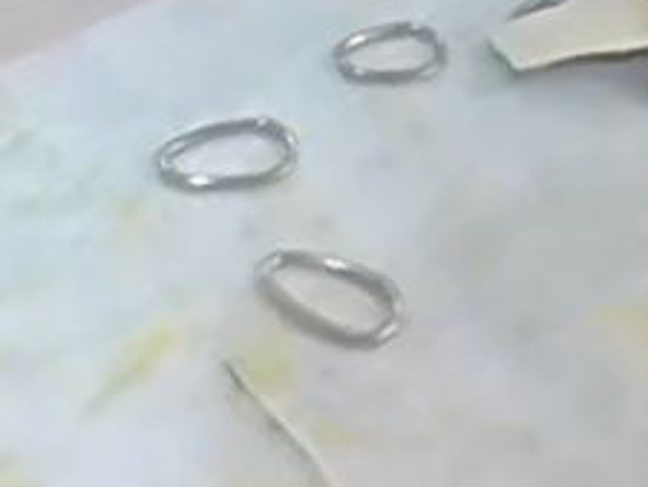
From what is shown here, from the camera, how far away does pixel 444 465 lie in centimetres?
36.2

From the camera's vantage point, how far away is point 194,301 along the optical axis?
1.249 ft

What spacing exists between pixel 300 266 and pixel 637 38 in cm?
10.8

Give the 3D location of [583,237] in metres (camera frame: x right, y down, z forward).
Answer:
(0.061, -0.001, 0.401)

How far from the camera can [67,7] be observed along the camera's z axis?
43.7cm

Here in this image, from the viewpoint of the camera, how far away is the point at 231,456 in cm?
35.8

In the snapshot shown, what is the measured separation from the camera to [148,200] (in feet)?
1.293

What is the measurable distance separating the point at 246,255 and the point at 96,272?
3.5 centimetres

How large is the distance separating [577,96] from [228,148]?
8.9 centimetres

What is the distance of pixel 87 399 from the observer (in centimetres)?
36.5

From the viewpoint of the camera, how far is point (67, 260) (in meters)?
0.384

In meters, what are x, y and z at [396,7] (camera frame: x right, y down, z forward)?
(0.019, -0.062, 0.440)

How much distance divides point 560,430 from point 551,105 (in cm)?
9.0

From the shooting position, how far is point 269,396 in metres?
0.368

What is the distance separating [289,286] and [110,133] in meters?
0.062

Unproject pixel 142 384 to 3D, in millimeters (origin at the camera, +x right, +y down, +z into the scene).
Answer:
(-40, 31, 367)

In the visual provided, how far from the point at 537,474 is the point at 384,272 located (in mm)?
59

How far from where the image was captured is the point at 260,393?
0.368 m
